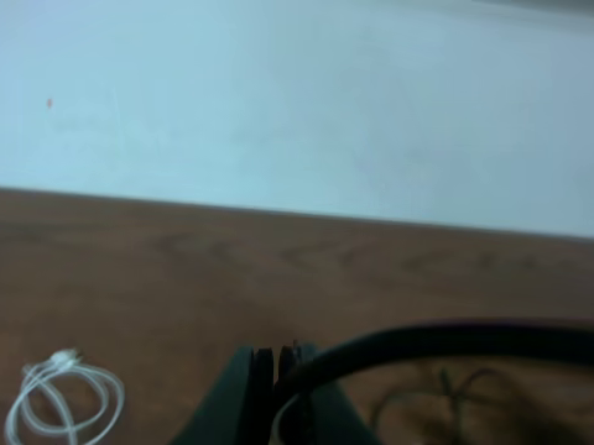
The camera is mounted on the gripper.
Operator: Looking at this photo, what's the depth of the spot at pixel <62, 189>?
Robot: 65.7 cm
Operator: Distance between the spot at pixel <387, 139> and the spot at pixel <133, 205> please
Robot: 43.0 cm
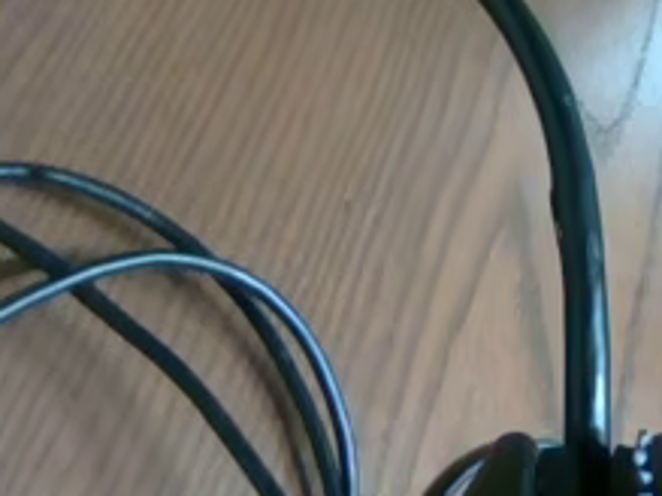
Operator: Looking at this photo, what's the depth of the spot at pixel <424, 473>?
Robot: 29.2 cm
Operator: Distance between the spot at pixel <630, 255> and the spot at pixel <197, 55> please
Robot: 17.2 cm
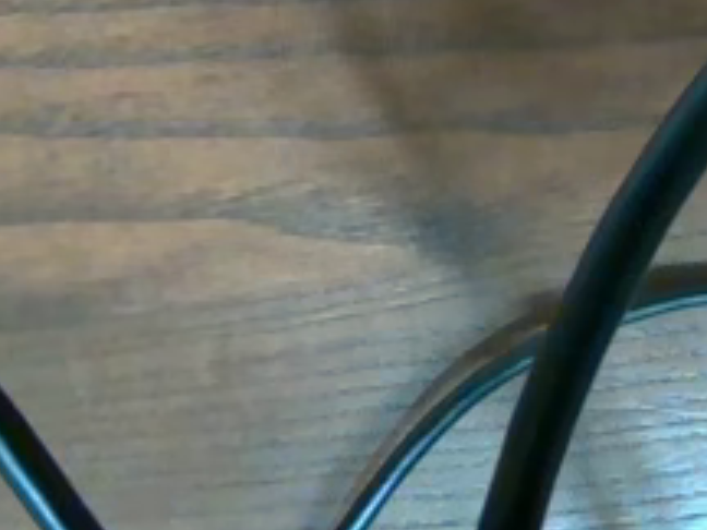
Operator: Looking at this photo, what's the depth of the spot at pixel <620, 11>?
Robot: 17.7 cm
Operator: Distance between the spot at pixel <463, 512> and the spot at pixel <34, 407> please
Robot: 8.4 cm
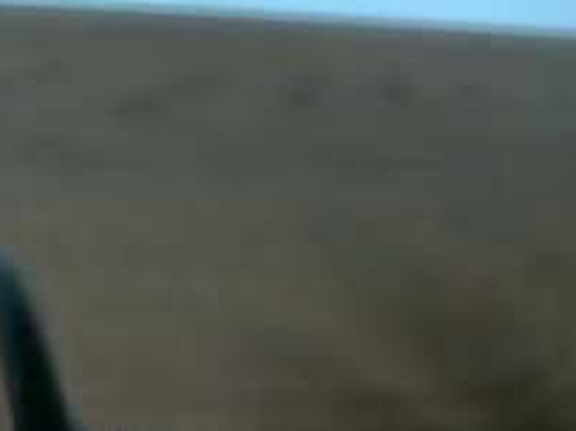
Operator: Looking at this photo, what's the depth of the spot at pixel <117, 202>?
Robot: 54.6 cm
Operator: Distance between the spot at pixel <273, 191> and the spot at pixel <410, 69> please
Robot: 21.7 cm
